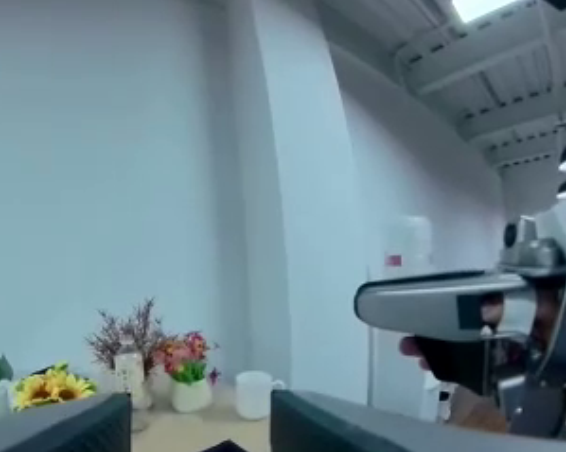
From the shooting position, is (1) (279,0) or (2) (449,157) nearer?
(1) (279,0)

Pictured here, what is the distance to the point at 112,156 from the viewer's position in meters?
0.934

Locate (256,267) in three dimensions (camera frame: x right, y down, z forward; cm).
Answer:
(-10.7, 17.4, 119.2)

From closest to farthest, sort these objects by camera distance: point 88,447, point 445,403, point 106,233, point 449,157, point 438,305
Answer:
point 88,447
point 438,305
point 106,233
point 445,403
point 449,157

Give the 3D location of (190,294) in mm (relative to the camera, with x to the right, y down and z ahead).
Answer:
(-353, 265, 1043)

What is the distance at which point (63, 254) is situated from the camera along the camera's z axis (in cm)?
76.1

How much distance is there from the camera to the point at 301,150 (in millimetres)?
1257

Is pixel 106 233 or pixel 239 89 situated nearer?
pixel 106 233

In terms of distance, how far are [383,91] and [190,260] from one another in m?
2.275

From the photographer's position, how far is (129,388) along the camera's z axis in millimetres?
468

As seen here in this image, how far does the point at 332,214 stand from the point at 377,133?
1241 mm

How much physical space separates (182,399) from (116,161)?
0.861 m

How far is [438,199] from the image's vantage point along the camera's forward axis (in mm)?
2788

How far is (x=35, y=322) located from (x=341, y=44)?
2.512 m

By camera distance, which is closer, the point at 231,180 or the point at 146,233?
the point at 146,233

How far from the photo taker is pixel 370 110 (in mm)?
2214

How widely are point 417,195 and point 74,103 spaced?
2.508 m

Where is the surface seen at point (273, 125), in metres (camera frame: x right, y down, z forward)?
(-0.029, -0.416, 1.182)

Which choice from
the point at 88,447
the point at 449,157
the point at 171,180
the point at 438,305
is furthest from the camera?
the point at 449,157

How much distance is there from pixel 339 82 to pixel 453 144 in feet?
7.232

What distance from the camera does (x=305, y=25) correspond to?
1.568m

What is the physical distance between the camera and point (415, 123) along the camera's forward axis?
2.777 meters

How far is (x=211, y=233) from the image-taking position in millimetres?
1152
